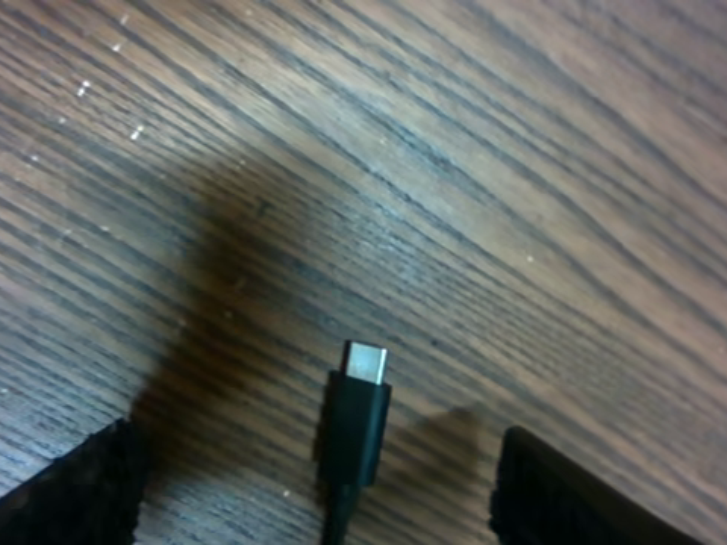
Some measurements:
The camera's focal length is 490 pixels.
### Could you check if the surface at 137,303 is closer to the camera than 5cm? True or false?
false

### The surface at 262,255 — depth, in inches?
3.9in

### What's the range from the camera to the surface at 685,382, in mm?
121mm

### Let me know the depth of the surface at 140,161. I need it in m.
0.093m

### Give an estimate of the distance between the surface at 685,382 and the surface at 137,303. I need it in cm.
12.5cm

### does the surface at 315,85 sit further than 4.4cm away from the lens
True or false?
true

